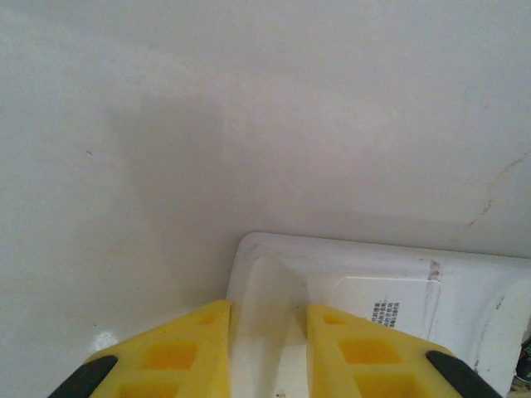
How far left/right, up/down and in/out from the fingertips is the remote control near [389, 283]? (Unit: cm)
right by 3.6cm, then up by 0.6cm, then forward by 0.9cm

